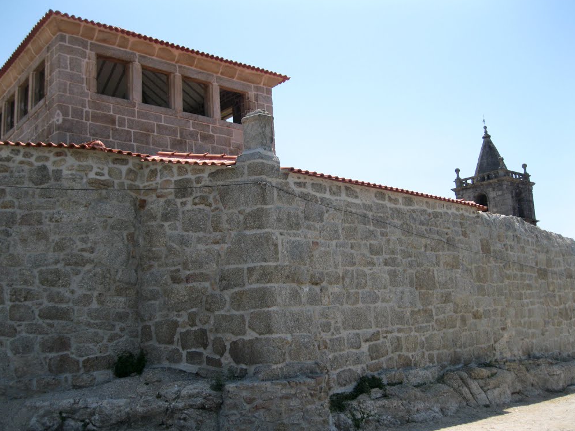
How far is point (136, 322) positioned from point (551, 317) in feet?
30.1

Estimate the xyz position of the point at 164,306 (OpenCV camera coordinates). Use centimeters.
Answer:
(-164, 121, 746)

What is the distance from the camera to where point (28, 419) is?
6.34 meters

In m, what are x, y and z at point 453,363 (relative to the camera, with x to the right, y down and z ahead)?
(2.83, 2.54, 9.60)

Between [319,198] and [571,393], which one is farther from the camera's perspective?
[571,393]

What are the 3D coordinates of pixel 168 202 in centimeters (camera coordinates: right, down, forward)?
(-163, -17, 763)

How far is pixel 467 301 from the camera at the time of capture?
10.2 metres

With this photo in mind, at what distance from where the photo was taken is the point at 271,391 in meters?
6.64

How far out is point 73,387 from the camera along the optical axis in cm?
697

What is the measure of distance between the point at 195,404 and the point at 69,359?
68.4 inches

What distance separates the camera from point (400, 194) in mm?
9340

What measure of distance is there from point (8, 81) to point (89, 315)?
25.8ft

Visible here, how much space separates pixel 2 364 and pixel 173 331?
2.05 meters

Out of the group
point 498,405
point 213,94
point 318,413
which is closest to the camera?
point 318,413

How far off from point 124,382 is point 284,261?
250 centimetres

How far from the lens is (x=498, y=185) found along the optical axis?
32.6 meters

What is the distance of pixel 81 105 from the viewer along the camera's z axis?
1062cm

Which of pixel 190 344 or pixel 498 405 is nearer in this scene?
pixel 190 344

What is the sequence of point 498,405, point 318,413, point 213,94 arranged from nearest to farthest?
point 318,413, point 498,405, point 213,94

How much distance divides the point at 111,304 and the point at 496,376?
6.67 metres

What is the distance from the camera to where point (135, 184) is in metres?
7.77

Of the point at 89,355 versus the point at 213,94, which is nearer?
the point at 89,355

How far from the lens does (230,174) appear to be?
7.48m
